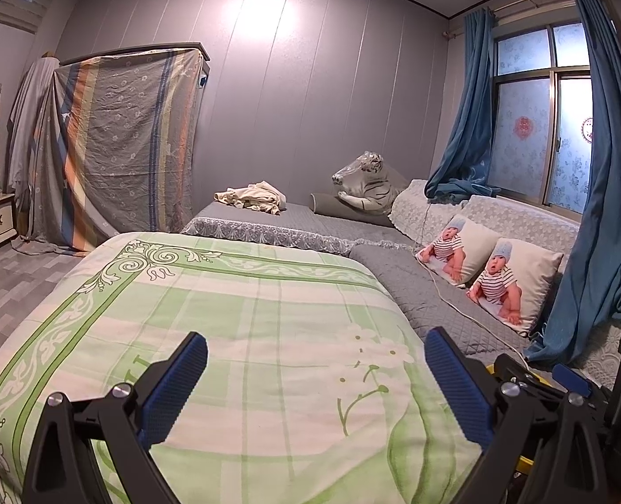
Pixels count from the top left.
What is the direct line distance between the covered wardrobe at column 121, row 142 and the surface at column 285, row 179? Use metres.
~1.47 meters
What is the direct line distance between the surface at column 458, row 198 and the surface at column 255, row 300? Use metres.
~1.72 meters
What is the direct line distance between the surface at column 314, row 220 and the surface at column 413, row 339? Use metres.
~1.55 meters
What is the direct line distance between the surface at column 124, row 161 and the surface at column 271, row 142? Use metres.
~1.27 meters
